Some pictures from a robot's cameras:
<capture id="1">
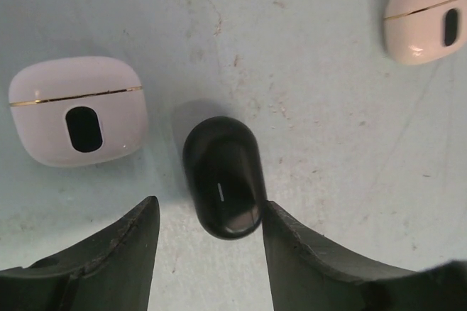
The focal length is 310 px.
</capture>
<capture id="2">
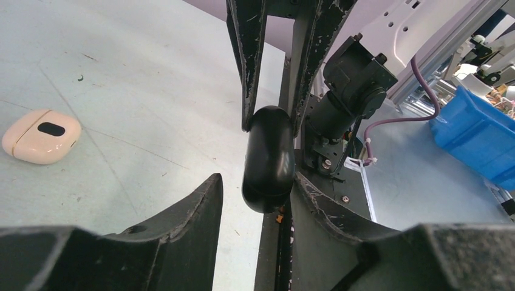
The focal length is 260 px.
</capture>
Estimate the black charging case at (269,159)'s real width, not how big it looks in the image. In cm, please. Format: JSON {"value_cm": 2.5}
